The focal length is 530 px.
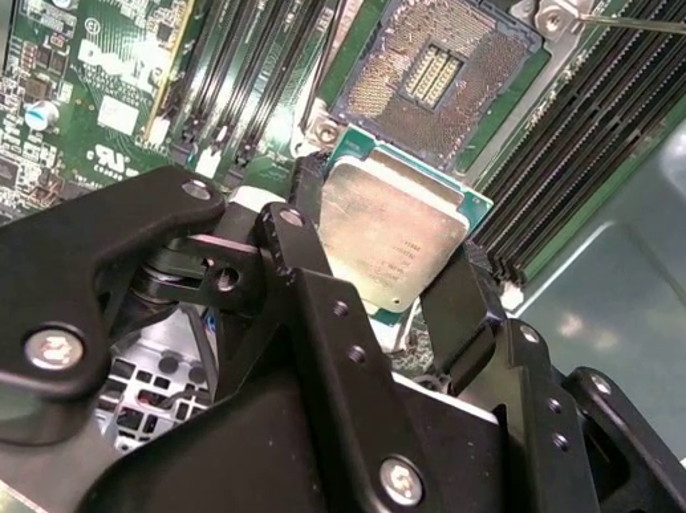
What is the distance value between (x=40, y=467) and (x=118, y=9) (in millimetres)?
160

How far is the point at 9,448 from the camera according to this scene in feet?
0.205

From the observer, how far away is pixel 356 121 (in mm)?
190

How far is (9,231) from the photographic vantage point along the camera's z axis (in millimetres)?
77

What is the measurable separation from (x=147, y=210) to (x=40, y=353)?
38 millimetres

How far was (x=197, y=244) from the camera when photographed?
0.104 m

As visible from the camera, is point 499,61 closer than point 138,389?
Yes

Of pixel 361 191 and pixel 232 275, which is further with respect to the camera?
pixel 361 191

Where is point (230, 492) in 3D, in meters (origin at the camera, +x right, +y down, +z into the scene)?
(-0.013, 0.027, 0.061)

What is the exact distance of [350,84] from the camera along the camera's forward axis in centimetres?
18.3

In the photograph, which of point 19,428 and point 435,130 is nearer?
point 19,428

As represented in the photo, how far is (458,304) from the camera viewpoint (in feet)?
0.475

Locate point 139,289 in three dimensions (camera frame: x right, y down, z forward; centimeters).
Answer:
(-4.0, 0.6, 10.3)

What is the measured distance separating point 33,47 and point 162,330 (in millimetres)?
149

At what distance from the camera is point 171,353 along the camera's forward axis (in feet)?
0.950

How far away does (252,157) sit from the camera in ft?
0.661

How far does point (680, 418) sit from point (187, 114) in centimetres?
18.6

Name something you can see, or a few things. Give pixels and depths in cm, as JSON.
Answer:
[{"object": "case panel", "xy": [666, 243], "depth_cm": 17.9}, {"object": "cpu", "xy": [388, 228], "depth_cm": 15.5}]
